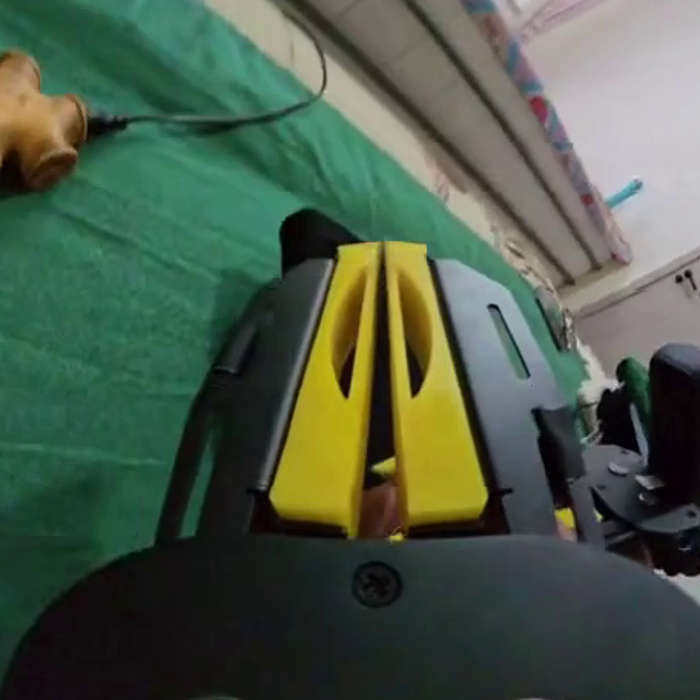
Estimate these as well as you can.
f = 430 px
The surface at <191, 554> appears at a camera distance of 2.3 in.
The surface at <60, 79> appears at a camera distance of 9.6 in.
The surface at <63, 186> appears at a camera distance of 9.1 in.
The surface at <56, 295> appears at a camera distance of 8.4 in.
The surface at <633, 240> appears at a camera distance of 96.1 in.
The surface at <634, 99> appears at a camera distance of 95.1 in.
